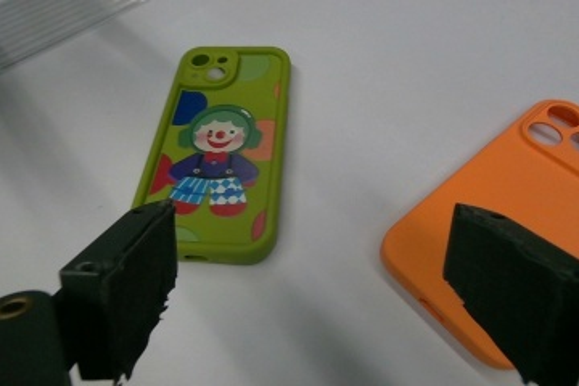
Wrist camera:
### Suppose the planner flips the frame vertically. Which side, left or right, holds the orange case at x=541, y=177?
right

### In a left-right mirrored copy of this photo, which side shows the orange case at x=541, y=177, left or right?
left

